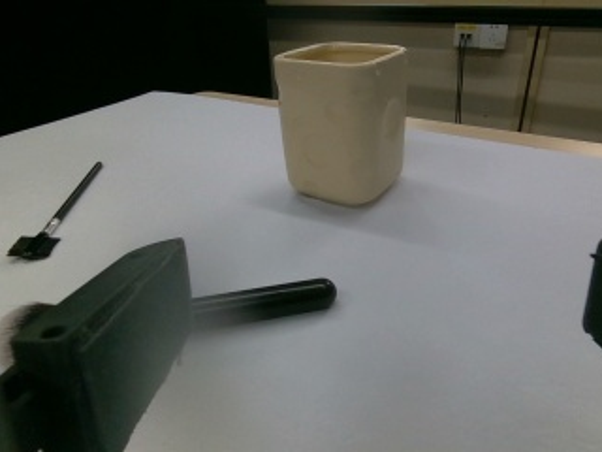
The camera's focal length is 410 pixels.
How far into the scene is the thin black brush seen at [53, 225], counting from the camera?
31.3 cm

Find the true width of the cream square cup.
9.7 cm

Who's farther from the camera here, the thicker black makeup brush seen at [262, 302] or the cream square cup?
the cream square cup

